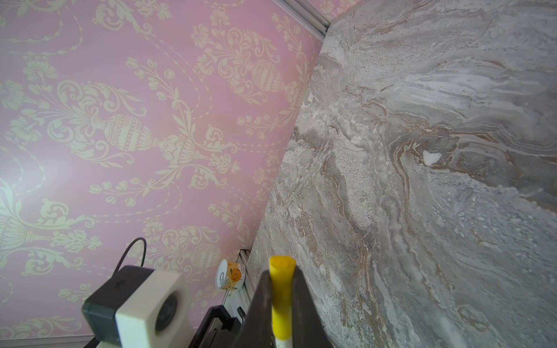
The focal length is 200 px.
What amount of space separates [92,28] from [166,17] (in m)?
0.148

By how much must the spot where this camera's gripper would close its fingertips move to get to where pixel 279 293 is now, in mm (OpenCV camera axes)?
(1, 1, -7)

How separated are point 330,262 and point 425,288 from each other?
0.473 ft

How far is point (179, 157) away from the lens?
534 mm

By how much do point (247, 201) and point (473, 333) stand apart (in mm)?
546

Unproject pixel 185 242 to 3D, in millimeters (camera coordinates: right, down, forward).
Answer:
(-286, 205, 587)

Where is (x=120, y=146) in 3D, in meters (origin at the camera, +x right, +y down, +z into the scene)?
(-0.389, -0.052, 0.475)

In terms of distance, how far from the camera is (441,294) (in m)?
0.206

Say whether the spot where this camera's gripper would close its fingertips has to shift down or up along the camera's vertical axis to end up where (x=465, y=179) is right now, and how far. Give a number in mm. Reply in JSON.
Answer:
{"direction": "up", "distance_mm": 40}

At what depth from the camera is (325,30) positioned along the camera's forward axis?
613 mm

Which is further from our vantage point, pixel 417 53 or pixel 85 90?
pixel 85 90

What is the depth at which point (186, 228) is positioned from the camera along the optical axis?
0.580 m

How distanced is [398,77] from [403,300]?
305 millimetres

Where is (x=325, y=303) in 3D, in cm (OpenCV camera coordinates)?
(7.4, 20.7, 32.4)

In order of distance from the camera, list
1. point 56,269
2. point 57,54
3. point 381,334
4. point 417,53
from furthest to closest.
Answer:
point 56,269 > point 57,54 > point 417,53 > point 381,334

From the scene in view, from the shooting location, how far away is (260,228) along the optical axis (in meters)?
0.587

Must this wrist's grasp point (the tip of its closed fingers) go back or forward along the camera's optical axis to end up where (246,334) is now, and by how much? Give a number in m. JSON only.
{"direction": "back", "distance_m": 0.035}

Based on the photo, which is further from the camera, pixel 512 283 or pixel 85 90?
pixel 85 90

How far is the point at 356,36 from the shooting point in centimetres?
44.8

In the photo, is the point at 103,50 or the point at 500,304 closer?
the point at 500,304

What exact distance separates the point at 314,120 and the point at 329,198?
209 millimetres

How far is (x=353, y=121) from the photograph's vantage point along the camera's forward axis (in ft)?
1.255

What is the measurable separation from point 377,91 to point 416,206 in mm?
204

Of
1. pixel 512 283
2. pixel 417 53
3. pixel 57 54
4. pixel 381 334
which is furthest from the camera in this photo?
pixel 57 54

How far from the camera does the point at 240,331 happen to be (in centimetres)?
6.2

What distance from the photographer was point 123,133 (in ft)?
1.548

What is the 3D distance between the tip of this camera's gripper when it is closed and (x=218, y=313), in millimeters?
131
